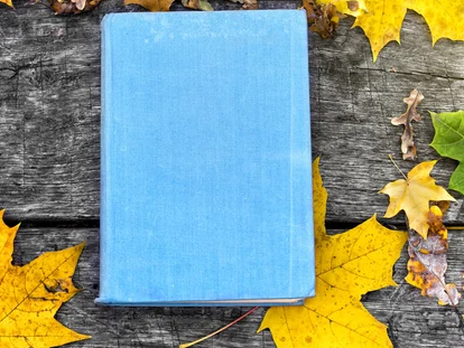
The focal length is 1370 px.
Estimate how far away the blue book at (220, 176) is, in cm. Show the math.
Opposite edges: (201, 11), (201, 306)
Physical size ≈ 21.4 cm
Size in pixels = 306 - 11 = 295 px
Depth = focal length * physical size / size in pixels = 1370 * 21.4 / 295 = 99.4 cm
